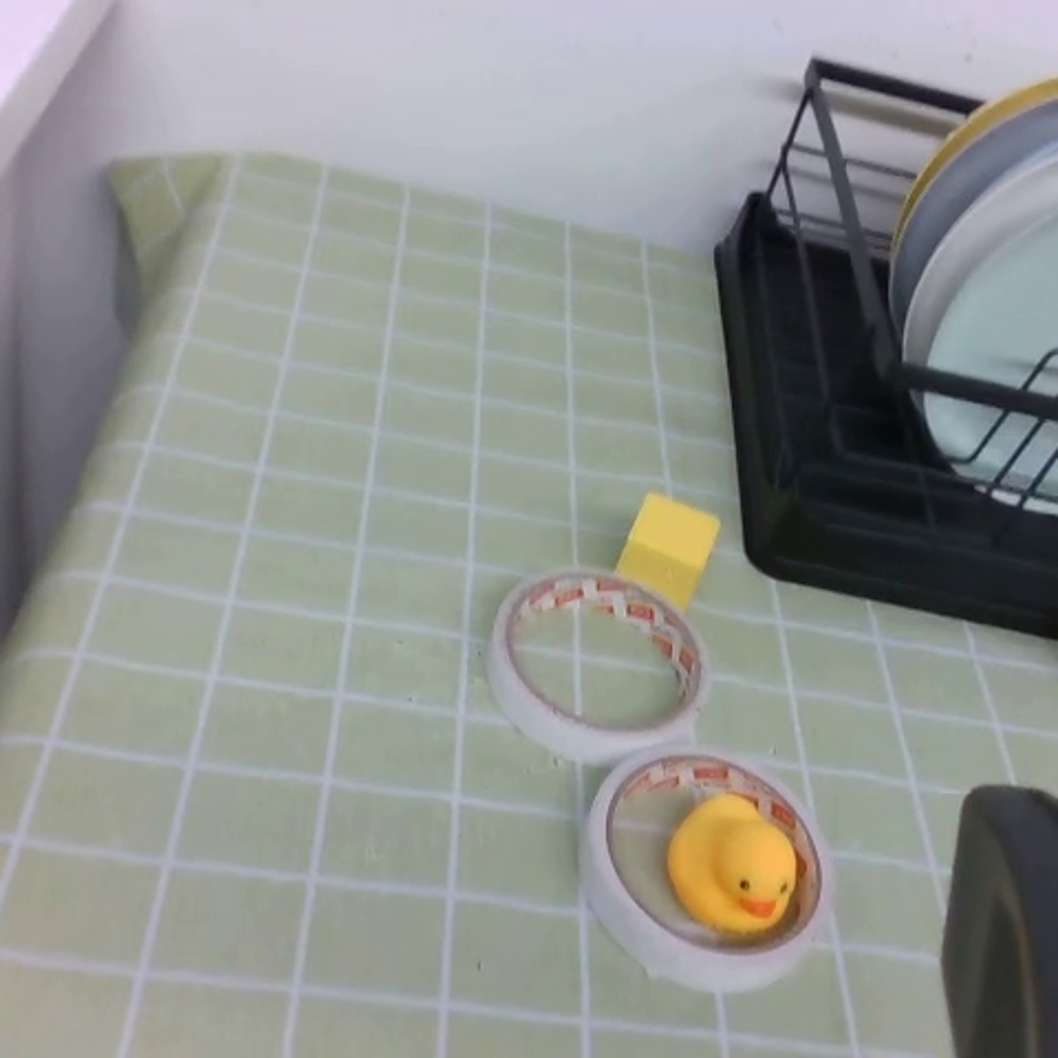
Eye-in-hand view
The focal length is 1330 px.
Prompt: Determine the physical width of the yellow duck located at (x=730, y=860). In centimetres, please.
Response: 5.0 centimetres

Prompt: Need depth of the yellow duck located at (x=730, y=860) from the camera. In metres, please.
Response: 0.472 metres

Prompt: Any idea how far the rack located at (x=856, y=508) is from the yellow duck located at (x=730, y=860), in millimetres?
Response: 235 millimetres

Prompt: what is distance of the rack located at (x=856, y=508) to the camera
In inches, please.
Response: 25.5 inches

